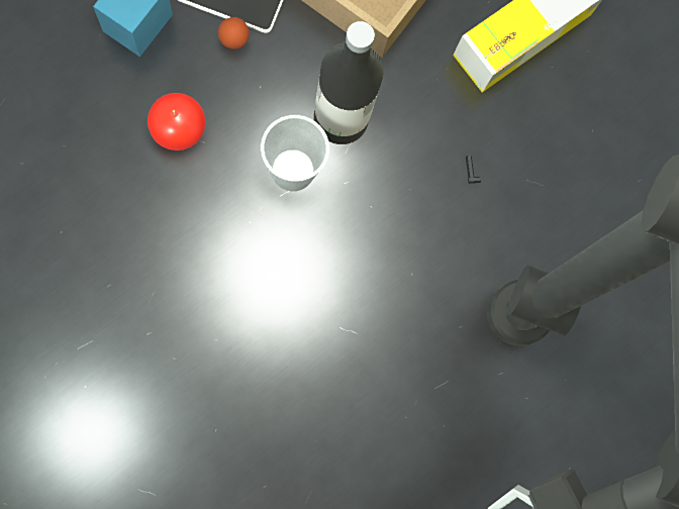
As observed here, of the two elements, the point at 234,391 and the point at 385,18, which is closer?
the point at 234,391

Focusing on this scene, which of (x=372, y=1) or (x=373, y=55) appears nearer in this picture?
(x=373, y=55)

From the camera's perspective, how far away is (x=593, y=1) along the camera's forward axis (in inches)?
55.63

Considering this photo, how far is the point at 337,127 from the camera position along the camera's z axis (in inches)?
53.30

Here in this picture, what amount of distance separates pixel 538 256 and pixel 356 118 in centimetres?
32.2

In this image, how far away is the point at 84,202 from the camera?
1389mm

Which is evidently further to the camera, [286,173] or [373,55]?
[286,173]

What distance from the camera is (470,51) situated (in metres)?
1.40

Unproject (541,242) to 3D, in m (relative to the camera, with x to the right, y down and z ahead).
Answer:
(0.277, -0.016, 1.423)

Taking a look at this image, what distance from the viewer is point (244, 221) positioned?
1399 mm

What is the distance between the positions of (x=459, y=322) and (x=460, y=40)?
38.2cm

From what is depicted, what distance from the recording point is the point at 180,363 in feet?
4.46

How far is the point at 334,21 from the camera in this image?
1.45 metres

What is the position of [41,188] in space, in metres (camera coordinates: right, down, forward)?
(-0.395, -0.088, 1.388)

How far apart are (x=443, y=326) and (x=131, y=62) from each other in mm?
556

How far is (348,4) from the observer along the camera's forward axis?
54.50 inches

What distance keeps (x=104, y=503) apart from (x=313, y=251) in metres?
0.42
